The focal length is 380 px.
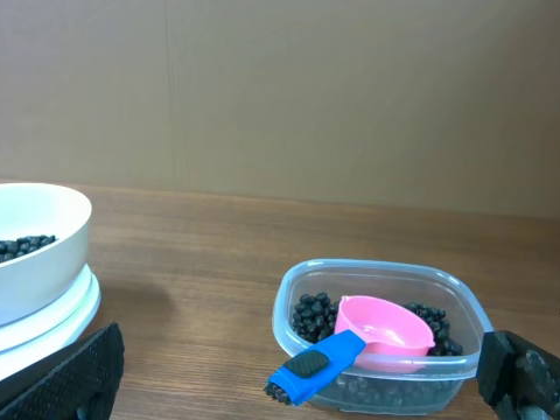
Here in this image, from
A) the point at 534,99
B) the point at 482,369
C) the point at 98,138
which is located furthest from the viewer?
the point at 98,138

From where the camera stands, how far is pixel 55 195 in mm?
391

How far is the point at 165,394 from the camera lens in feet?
0.978

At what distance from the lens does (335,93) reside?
563mm

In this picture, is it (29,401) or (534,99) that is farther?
(534,99)

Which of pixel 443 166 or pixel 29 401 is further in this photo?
pixel 443 166

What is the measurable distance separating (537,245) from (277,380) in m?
0.505

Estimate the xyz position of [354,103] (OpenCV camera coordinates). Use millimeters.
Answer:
(113, -162, 566)

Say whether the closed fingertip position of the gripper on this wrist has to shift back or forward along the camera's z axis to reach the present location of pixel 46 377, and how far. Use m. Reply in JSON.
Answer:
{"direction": "back", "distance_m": 0.024}

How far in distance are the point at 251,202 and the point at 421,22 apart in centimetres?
36.6

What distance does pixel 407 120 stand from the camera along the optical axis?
1.864 feet

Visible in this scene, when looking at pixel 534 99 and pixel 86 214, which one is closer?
pixel 86 214

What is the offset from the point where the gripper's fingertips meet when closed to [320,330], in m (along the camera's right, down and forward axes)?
(0.027, 0.065, 0.215)

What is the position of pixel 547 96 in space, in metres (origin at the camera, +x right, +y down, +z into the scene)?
(0.400, -0.170, 0.531)

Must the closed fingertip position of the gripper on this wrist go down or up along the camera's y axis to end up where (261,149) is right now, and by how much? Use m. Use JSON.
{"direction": "up", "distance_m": 0.131}

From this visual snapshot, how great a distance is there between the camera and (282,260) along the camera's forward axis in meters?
0.473

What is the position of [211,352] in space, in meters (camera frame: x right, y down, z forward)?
(-0.059, 0.126, 0.337)

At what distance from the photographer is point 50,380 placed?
2.83 inches

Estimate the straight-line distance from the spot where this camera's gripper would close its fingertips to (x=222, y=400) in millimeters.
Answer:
234

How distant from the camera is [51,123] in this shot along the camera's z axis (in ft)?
2.065

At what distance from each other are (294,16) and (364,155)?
0.748 ft

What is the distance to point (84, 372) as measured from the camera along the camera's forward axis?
0.082m

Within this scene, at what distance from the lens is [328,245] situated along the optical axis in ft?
1.671

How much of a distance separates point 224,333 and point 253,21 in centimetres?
41.8

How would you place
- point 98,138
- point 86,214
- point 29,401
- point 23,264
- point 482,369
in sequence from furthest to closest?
1. point 98,138
2. point 86,214
3. point 23,264
4. point 482,369
5. point 29,401

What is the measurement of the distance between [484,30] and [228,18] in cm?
36.0

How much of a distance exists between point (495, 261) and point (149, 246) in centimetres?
45.2
